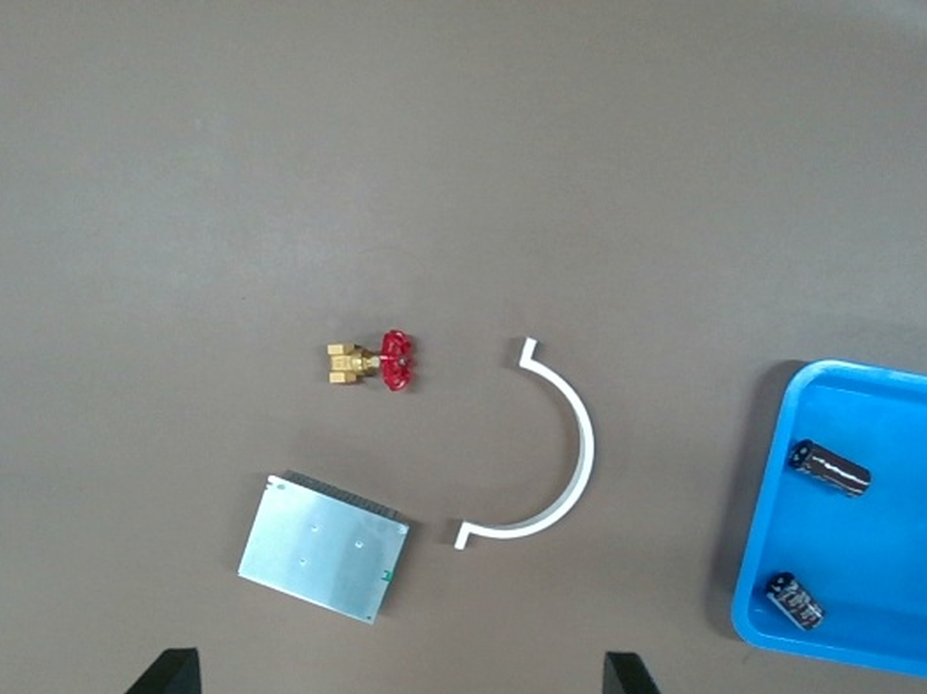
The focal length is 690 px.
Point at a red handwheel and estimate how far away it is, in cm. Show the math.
Position in the image: (397, 361)
Endpoints: (397, 330), (397, 390)
Apparent span = 390 - 330 = 60 px
Real span: about 5.1 cm
Distance = focal length * real span / apparent span = 690 * 5.1 / 60 = 58.6 cm
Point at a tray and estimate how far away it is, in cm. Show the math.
Position in the image: (867, 553)
Endpoints: (864, 664), (915, 376)
Apparent span = sqrt((915 - 864)^2 + (664 - 376)^2) = 292 px
Real span: about 25.9 cm
Distance = focal length * real span / apparent span = 690 * 25.9 / 292 = 61.2 cm
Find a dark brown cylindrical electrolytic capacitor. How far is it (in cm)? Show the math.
Position in the image: (813, 458)
Endpoints: (792, 449), (868, 487)
Apparent span = sqrt((868 - 792)^2 + (487 - 449)^2) = 85 px
Real span: about 6.9 cm
Distance = focal length * real span / apparent span = 690 * 6.9 / 85 = 56.0 cm
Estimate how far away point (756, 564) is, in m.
0.594
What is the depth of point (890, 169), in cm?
58.0
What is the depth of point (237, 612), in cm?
65.4
